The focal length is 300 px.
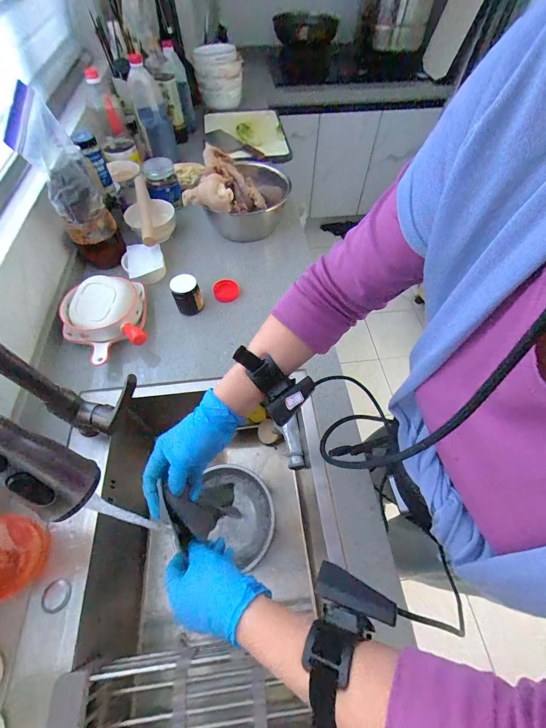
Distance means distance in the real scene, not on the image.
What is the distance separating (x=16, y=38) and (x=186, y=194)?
62.9 centimetres

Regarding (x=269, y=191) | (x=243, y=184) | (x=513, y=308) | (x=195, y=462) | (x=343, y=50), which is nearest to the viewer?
(x=513, y=308)

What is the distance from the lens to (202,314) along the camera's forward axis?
0.673m

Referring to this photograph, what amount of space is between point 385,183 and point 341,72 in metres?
0.585

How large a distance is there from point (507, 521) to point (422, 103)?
1.998 m

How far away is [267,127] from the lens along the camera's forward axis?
106.4 cm

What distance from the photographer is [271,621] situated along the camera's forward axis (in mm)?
260

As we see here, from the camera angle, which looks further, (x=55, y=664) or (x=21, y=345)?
(x=21, y=345)

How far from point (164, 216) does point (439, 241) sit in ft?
2.407

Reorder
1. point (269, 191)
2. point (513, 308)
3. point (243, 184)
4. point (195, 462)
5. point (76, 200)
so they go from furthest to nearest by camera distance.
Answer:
point (269, 191), point (243, 184), point (76, 200), point (195, 462), point (513, 308)

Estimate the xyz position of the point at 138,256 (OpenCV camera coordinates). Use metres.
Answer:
(-0.317, -0.253, 0.705)

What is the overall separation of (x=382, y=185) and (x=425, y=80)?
18.43 inches

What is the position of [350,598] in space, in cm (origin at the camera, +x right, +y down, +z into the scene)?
(6.9, 20.7, 26.4)

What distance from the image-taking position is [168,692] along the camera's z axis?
42.1 cm

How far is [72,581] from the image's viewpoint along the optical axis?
442 mm

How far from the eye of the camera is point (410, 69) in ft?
4.746

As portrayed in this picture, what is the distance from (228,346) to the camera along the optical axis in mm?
650

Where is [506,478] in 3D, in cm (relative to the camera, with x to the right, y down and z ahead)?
(17.4, 8.5, 22.2)

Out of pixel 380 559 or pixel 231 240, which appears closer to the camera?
pixel 380 559

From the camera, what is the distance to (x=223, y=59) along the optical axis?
0.966 meters

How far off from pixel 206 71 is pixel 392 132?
1106mm

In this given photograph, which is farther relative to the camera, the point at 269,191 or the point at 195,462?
the point at 269,191

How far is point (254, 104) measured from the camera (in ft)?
3.733
